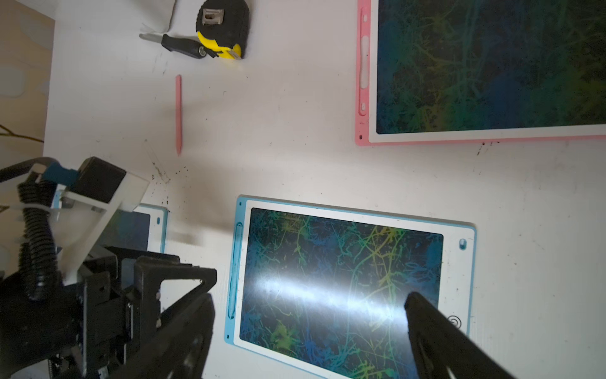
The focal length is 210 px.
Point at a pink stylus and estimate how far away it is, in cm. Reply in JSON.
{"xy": [178, 115], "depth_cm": 33.3}
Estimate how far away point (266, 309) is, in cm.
27.5
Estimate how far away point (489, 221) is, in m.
0.215
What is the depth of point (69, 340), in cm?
15.7
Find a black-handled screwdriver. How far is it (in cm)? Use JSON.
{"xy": [180, 44], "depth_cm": 31.8}
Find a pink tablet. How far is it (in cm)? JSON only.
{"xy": [426, 138], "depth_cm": 23.4}
